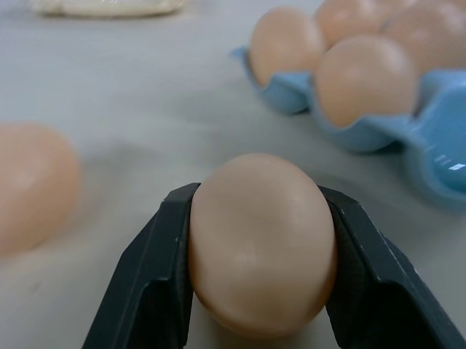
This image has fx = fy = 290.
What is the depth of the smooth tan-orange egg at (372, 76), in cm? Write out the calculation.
Physical size ≈ 3.7 cm
Opposite edges: (316, 88), (416, 67)
Size in pixels = √((416 − 316)² + (88 − 67)²) = 102 px
Distance = focal length × physical size / size in pixels = 290 × 3.7 / 102 = 10.5 cm
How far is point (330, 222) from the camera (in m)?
0.07
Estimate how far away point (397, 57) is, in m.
0.10
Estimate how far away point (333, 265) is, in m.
0.07
